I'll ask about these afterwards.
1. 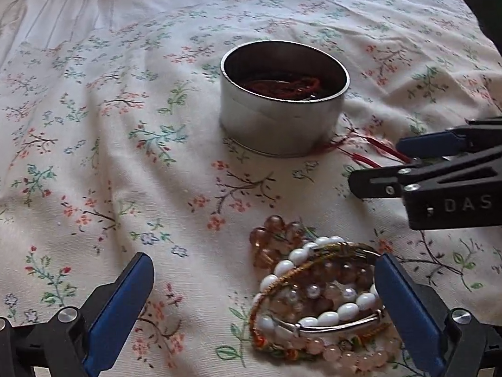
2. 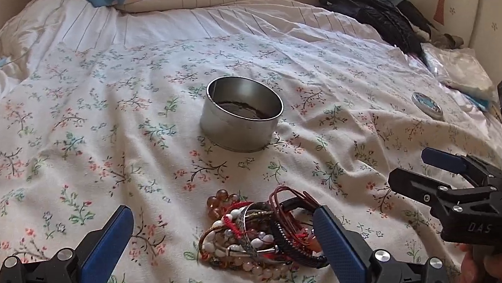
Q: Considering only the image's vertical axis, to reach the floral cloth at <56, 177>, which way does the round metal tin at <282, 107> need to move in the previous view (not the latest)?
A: down
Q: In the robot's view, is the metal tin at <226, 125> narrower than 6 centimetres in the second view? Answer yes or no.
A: no
